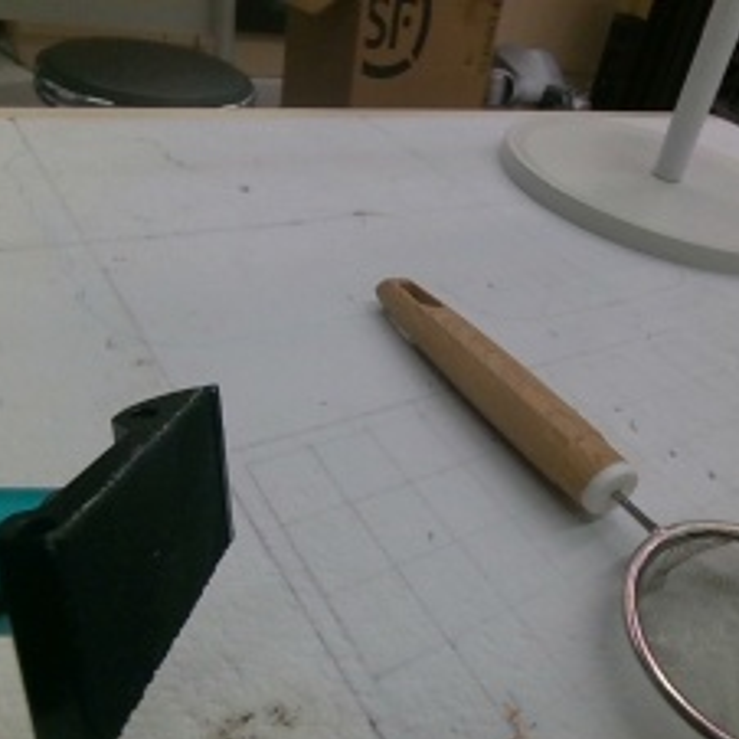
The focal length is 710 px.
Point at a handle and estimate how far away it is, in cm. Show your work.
Location: (505, 394)
Opposite edges: (482, 415), (526, 370)
Span in the image = √((526 − 482)² + (415 − 370)²) = 63 px
True span ≈ 2.0 cm
Depth = focal length × true span ÷ span in the image = 710 × 2.0 ÷ 63 = 22.5 cm
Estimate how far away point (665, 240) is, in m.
0.374
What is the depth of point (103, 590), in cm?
6.9
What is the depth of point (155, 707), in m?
0.144
